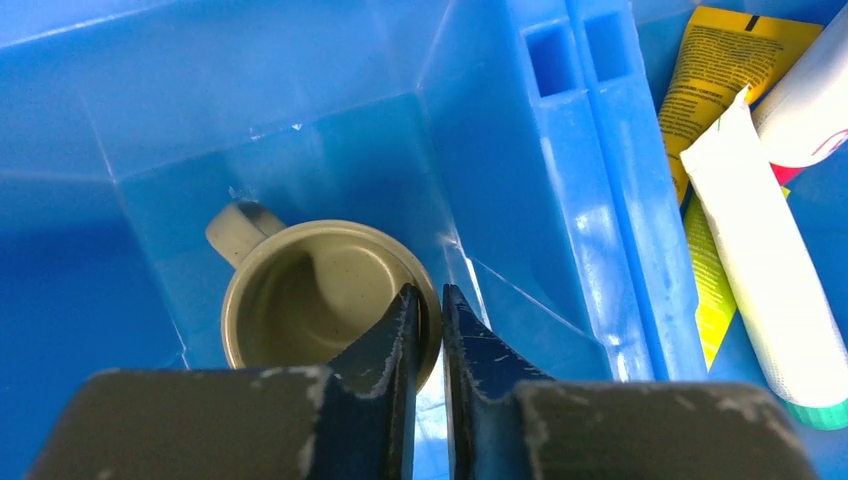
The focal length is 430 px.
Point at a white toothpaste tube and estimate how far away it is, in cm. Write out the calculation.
Pixel: (784, 309)
Opposite edges: (729, 281), (807, 252)
Size in pixels = √((807 - 729)² + (281 - 252)²) = 83 px
Real size ≈ 3.2 cm
Depth = focal length · real size / size in pixels = 430 · 3.2 / 83 = 16.6 cm
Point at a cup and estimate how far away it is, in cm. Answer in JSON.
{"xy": [325, 270], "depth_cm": 15.0}
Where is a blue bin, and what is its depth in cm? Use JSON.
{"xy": [416, 80], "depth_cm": 16.8}
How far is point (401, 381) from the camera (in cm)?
8.8
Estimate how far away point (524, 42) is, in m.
0.072
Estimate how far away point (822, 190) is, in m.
0.183
